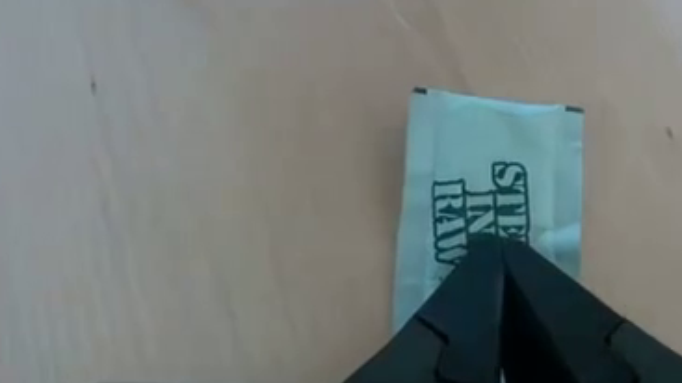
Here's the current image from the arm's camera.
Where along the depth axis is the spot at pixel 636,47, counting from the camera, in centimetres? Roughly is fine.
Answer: 11 centimetres.
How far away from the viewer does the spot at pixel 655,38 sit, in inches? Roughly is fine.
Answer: 4 inches.
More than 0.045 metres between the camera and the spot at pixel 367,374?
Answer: Yep.
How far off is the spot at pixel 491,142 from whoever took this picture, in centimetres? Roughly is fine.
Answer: 10 centimetres.
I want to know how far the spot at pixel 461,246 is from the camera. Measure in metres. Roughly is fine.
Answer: 0.10 metres.
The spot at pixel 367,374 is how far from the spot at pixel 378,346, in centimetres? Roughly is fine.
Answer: 3 centimetres.
